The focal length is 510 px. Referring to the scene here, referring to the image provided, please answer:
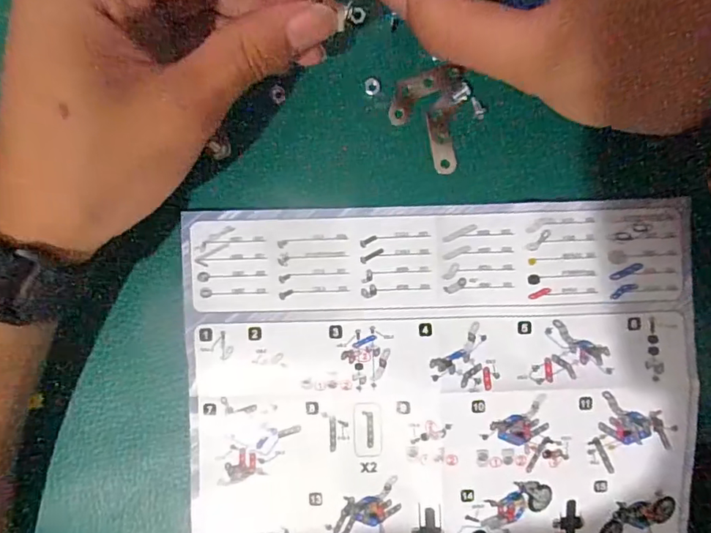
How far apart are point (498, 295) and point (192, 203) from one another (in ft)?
0.468

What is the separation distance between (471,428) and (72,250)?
0.571 feet

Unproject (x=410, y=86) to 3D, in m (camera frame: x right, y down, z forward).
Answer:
(0.024, -0.080, 0.227)

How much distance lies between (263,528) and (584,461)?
14.8 centimetres

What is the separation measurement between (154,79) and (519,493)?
0.224 meters

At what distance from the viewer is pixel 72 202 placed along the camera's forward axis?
16.4 cm

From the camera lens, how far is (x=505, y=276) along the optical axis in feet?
0.743

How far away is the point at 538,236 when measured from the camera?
0.732 feet

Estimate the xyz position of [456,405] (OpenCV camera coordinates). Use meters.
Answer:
(0.045, 0.061, 0.225)

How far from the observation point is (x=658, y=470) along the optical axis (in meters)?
0.231

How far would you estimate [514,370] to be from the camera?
0.227 m

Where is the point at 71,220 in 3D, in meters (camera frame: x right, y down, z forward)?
(-0.092, -0.015, 0.167)

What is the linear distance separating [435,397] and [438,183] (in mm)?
96

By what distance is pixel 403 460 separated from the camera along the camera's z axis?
0.229 m

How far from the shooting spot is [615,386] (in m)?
0.226

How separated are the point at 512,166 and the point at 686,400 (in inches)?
5.08

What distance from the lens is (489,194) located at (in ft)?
0.749

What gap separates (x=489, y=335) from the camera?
0.228 meters
